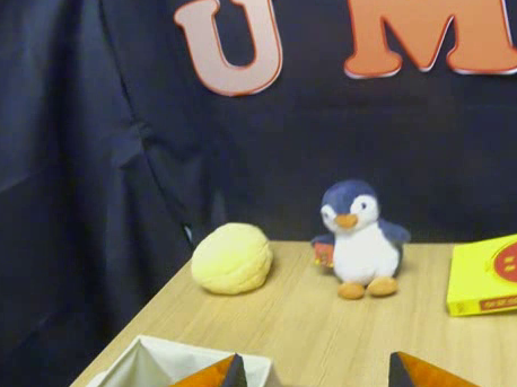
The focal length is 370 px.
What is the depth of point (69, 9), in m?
0.791
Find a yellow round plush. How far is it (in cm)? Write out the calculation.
Pixel: (228, 258)
Edges: (192, 258), (271, 258)
Size in pixels = 271 - 192 = 79 px
Actual size ≈ 15.6 cm
Distance from the camera = focal length × actual size / size in pixels = 370 × 15.6 / 79 = 73.1 cm
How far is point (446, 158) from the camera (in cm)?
75.4
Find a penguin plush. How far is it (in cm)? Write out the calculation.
Pixel: (364, 242)
Edges: (328, 233), (400, 251)
Size in pixels = √((400 - 328)² + (251 - 233)²) = 74 px
Actual size ≈ 13.7 cm
Distance from the camera = focal length × actual size / size in pixels = 370 × 13.7 / 74 = 68.5 cm
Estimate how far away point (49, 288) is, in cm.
84.0
